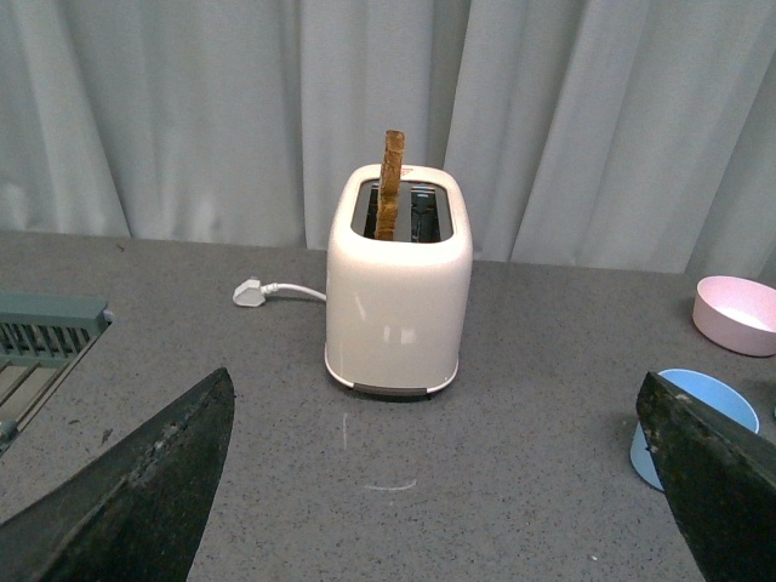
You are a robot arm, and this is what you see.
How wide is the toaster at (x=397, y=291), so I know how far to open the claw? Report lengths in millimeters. 122 millimeters.
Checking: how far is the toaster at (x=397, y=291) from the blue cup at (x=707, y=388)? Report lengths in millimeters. 274 millimeters.
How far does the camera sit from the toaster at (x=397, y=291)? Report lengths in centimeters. 41 centimeters.
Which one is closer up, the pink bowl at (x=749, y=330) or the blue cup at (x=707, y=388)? The blue cup.
